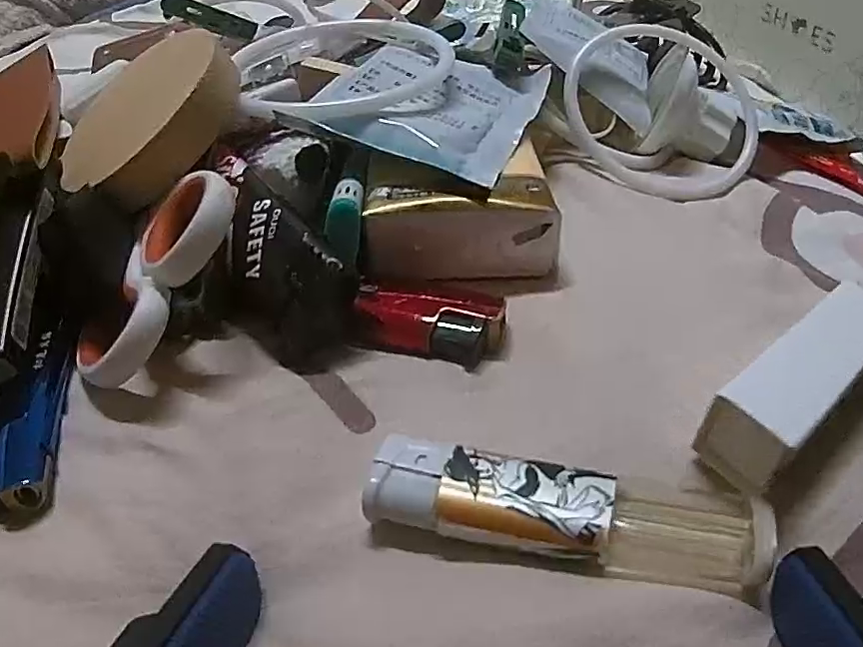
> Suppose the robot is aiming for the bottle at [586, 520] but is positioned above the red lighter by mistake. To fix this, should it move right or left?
Right
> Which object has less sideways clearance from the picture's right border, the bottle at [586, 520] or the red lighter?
The bottle
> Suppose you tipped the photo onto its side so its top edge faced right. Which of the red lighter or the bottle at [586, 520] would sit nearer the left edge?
The bottle
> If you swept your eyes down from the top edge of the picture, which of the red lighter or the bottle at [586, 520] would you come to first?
The red lighter
